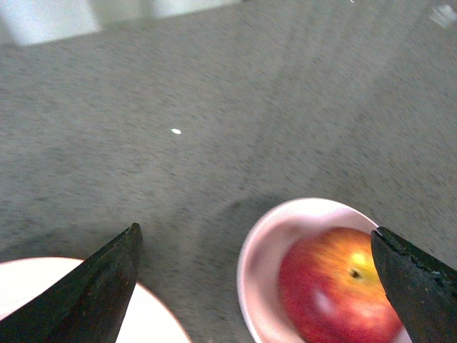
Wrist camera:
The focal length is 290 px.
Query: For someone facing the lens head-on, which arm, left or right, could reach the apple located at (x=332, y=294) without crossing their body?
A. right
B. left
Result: B. left
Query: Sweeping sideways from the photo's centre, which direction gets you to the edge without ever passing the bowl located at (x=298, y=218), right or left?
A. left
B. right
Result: A. left
